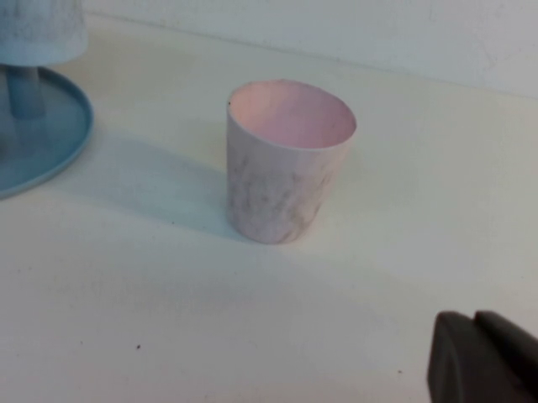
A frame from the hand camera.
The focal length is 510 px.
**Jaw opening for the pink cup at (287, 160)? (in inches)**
2.6 in

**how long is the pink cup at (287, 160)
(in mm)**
99 mm

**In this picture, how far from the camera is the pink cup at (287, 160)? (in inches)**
10.4 in

